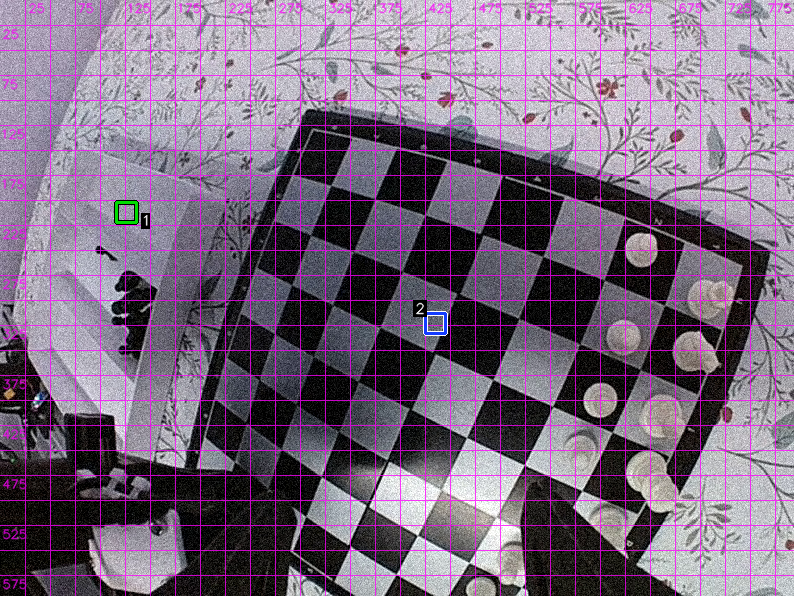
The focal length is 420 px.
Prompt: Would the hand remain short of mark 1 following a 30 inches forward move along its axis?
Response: no

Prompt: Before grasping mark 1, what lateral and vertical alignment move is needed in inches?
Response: left 10.7 inches; up 0.4 inches

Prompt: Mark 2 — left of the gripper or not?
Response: no

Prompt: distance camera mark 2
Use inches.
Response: 8.3 inches

